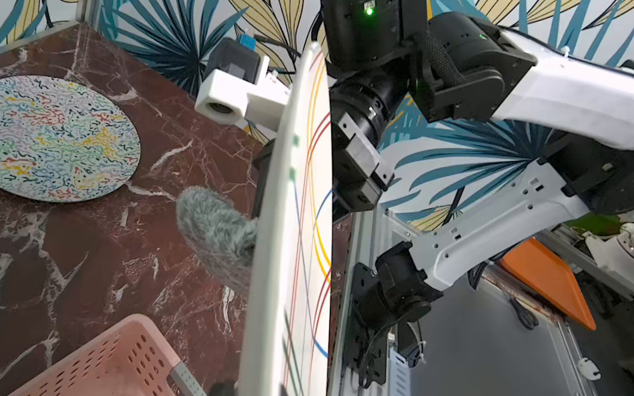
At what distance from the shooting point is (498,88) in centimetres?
32.0

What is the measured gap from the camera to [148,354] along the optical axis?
370mm

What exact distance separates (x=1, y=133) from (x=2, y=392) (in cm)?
33.7

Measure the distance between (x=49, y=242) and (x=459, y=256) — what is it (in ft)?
1.741

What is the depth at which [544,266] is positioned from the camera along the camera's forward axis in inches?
45.60

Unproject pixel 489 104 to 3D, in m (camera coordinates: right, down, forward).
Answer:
(0.132, -0.070, 0.331)

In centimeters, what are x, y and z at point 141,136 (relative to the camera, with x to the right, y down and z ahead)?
(-31.5, -10.2, 62.7)

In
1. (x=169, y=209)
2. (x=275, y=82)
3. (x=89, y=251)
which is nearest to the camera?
(x=275, y=82)

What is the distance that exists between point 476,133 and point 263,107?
2.110 ft

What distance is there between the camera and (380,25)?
0.273 meters

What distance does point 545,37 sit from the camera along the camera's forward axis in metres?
0.695

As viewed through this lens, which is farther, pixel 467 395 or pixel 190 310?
pixel 467 395

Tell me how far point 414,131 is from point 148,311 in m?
0.608

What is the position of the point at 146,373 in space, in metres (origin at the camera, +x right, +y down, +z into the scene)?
(-0.183, 0.176, 0.383)

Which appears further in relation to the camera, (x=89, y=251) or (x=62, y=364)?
(x=89, y=251)

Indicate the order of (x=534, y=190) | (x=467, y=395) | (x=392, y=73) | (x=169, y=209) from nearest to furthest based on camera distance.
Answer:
(x=392, y=73), (x=534, y=190), (x=169, y=209), (x=467, y=395)

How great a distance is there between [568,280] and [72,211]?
1257mm

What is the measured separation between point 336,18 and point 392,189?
0.661m

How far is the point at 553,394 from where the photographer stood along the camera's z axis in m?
0.837

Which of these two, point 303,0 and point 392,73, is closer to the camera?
point 392,73

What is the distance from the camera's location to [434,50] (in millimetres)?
308

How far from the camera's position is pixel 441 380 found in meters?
0.685

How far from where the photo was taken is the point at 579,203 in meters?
0.483
